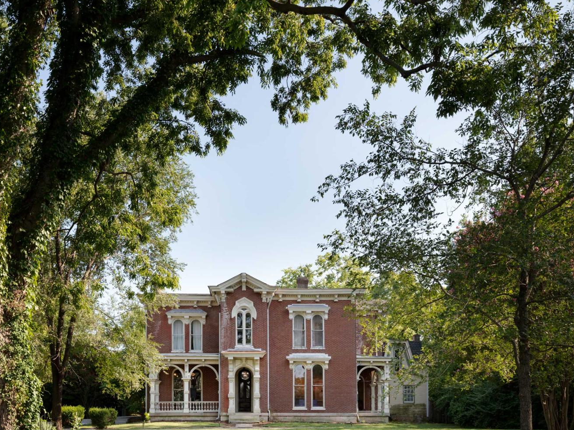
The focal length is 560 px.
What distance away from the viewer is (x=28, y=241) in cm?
1188

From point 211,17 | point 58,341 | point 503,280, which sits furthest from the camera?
point 58,341

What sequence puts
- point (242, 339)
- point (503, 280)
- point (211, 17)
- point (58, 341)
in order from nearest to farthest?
point (503, 280) → point (211, 17) → point (58, 341) → point (242, 339)

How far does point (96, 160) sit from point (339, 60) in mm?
6457

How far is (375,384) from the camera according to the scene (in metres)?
35.1

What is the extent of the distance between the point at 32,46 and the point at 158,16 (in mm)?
2831

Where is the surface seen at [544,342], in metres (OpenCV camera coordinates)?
(4.27, 2.13, 9.31)

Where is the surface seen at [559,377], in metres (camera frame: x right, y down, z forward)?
(6.78, 4.05, 13.92)

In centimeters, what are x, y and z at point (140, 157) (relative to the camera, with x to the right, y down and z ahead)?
(-454, -178, 1722)

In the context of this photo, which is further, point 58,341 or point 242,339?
point 242,339

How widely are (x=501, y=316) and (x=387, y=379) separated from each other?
991 cm

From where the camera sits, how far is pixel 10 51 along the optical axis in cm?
1175

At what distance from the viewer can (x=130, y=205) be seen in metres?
16.1

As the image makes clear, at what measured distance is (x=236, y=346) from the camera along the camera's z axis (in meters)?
31.9

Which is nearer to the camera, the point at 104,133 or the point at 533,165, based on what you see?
the point at 533,165

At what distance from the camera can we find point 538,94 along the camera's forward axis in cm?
935

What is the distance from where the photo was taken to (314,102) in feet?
48.3

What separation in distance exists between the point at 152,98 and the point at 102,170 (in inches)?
120

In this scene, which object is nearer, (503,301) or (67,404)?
(503,301)

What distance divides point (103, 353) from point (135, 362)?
4.47ft

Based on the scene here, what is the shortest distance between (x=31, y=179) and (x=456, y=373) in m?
12.2

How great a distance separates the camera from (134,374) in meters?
22.0

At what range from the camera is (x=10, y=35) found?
1190 cm
